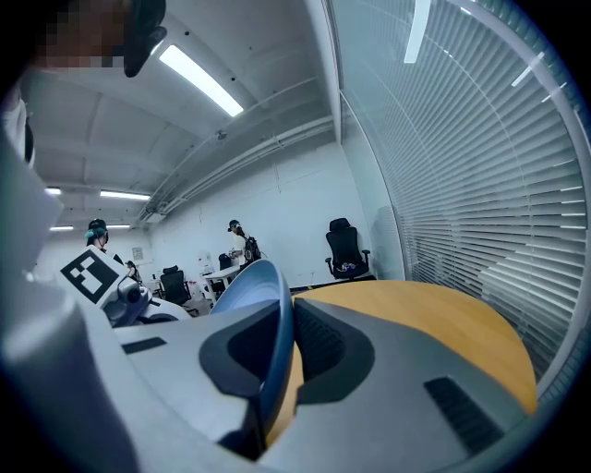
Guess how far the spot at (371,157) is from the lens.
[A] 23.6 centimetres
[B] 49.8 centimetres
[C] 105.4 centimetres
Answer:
[C] 105.4 centimetres
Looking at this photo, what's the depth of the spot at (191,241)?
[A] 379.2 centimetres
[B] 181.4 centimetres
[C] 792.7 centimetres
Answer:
[A] 379.2 centimetres
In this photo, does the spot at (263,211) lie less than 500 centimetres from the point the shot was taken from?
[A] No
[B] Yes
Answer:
[B] Yes
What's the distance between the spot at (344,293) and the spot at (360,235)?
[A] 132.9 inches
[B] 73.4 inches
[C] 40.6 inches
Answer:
[B] 73.4 inches
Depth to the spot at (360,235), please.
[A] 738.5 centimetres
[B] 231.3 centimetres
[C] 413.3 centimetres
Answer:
[B] 231.3 centimetres
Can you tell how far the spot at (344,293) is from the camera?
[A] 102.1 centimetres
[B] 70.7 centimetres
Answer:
[B] 70.7 centimetres
